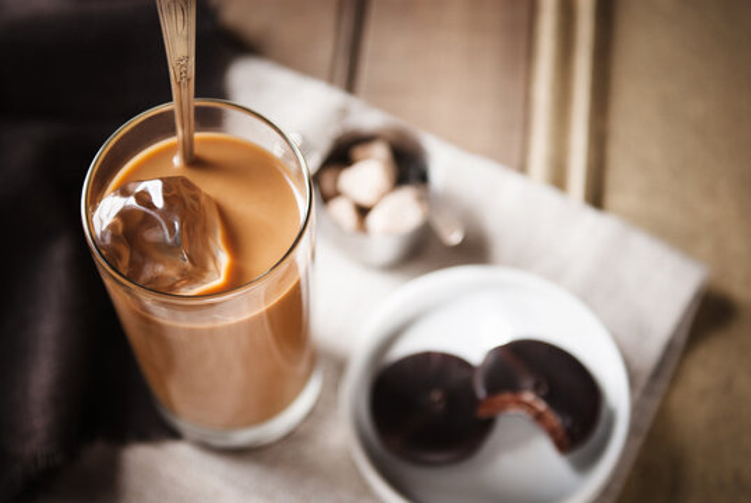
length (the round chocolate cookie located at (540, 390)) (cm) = 4.9
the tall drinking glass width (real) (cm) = 6.5
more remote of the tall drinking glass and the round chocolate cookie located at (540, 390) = round chocolate cookie
